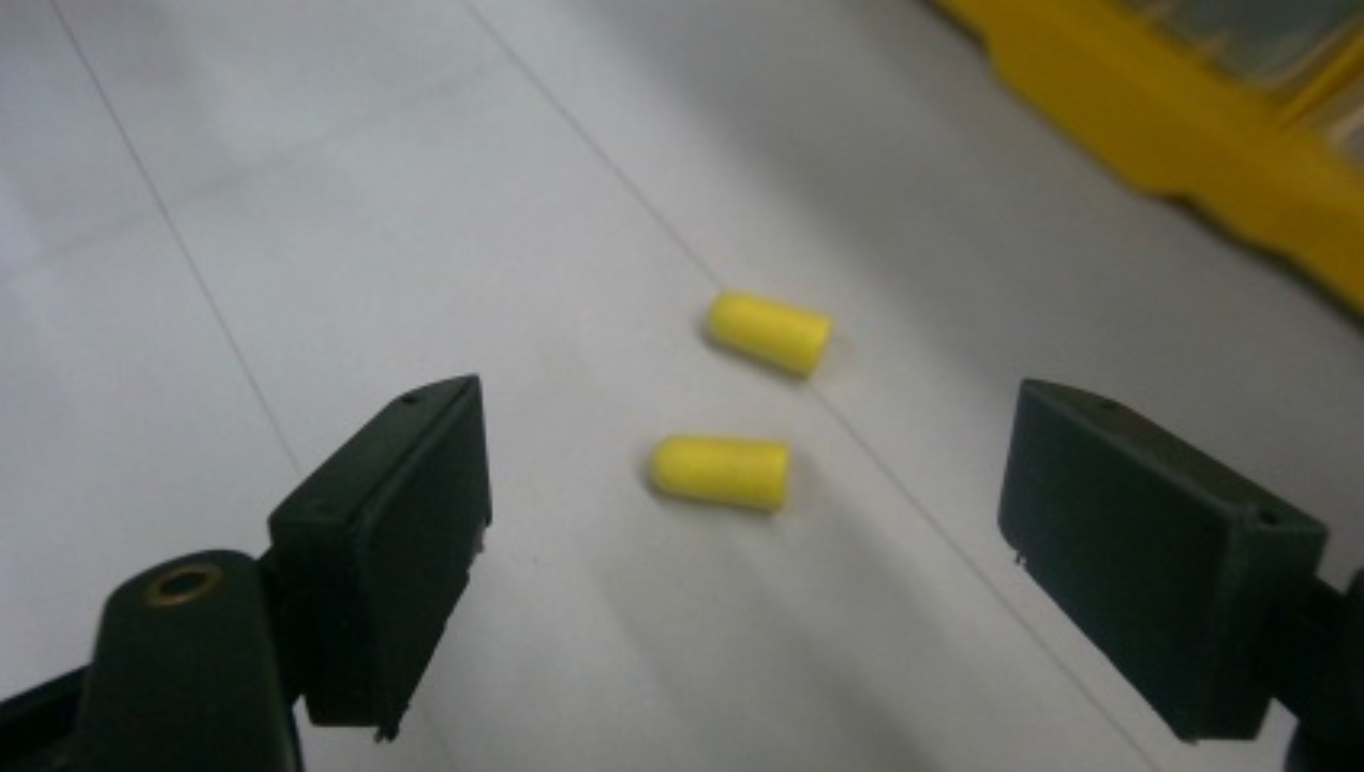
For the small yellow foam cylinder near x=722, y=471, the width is 1.1 centimetres.
